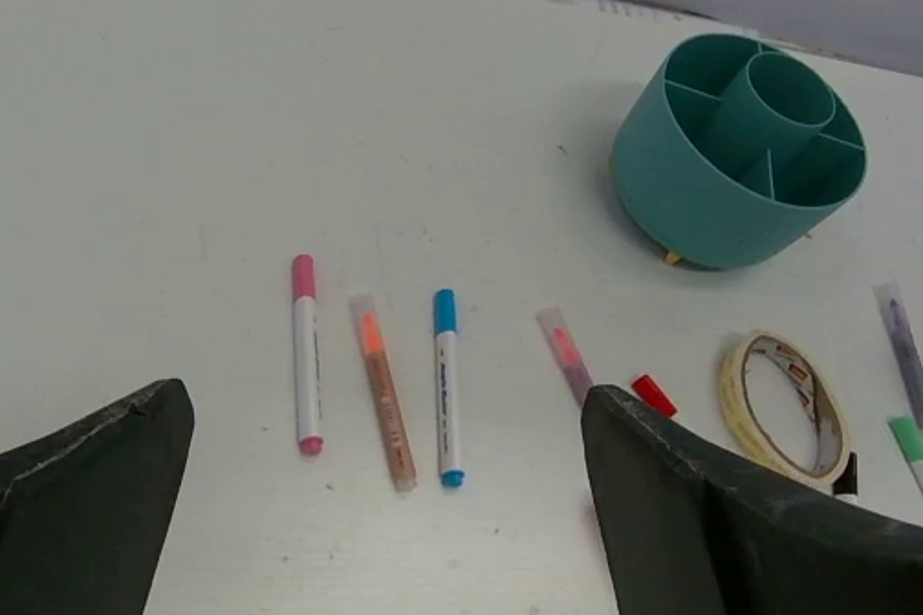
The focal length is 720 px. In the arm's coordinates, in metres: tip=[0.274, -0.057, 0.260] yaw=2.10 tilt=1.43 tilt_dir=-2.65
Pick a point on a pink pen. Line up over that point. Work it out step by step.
Pink pen: pixel (306, 354)
Where the gripper would land: (276, 597)
Error right in the picture ≈ 0.003 m
Error up in the picture ≈ 0.132 m
Picture right, in the arm's axes = (cos(yaw), sin(yaw)) = (cos(2.10), sin(2.10)) = (-0.505, 0.863)
Picture up, in the arm's axes = (-sin(yaw), cos(yaw)) = (-0.863, -0.505)
Move = error right · picture right + error up · picture up = 0.003 · (-0.505, 0.863) + 0.132 · (-0.863, -0.505) = (-0.115, -0.064) m
Goal = tip + move = (0.274, -0.057) + (-0.115, -0.064) = (0.159, -0.121) m
Distance to move = √((-0.115)² + (-0.064)²) = 0.132 m
Already lined up (within 0.02 m)? 0.132 ≥ 0.02, so no
